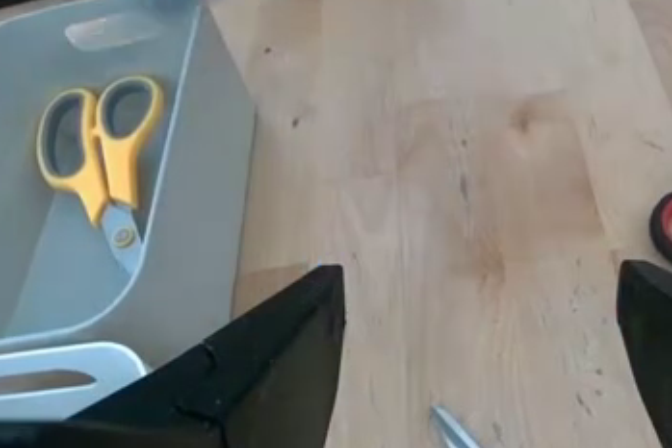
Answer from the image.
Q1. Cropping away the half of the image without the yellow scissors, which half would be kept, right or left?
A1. left

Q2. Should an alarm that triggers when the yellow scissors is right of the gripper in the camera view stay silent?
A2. yes

